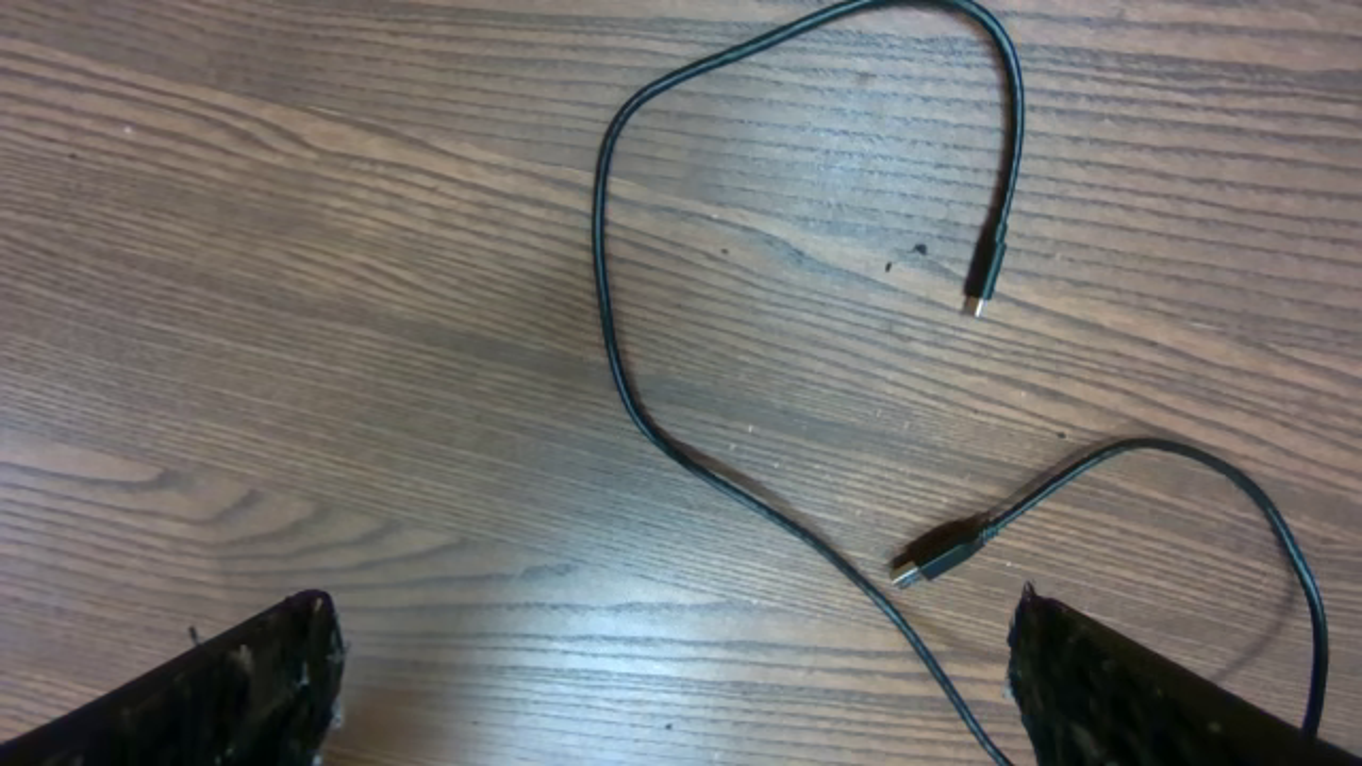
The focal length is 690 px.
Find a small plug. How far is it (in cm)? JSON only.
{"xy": [943, 550], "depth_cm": 29.6}
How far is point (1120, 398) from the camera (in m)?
0.284
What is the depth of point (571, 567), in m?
0.308
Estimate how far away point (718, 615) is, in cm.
31.2
